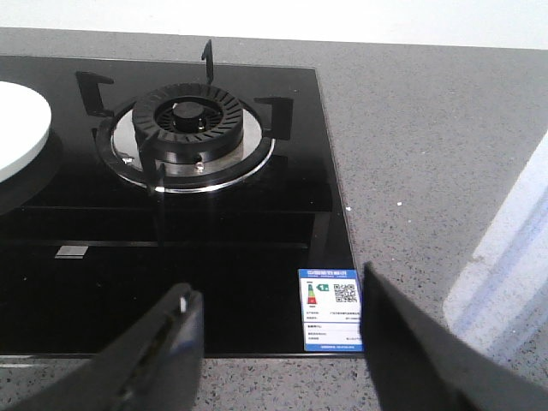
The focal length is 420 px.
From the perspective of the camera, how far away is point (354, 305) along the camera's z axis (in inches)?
12.10

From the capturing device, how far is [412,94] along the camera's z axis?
0.548m

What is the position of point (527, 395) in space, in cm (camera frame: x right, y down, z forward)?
(3.7, 2.9, 6.1)

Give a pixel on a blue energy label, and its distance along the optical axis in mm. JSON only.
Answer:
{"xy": [331, 321], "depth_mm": 297}

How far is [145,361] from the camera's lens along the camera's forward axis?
7.4cm

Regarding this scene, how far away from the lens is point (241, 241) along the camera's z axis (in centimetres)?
34.5

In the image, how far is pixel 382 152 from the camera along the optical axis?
0.452 meters

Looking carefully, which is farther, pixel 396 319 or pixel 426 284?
pixel 426 284

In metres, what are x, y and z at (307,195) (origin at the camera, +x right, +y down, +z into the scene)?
(0.034, 0.000, 0.390)

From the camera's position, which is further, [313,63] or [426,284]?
[313,63]

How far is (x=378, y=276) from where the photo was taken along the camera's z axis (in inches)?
4.01

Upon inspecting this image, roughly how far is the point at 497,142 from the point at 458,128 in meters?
0.044

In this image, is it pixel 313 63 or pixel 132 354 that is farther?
pixel 313 63

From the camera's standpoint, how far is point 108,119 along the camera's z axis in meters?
0.442

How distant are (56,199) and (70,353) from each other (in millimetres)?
147

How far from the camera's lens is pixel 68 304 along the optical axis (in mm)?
297

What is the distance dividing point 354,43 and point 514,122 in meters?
0.261

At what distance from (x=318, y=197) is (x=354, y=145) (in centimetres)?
10.0
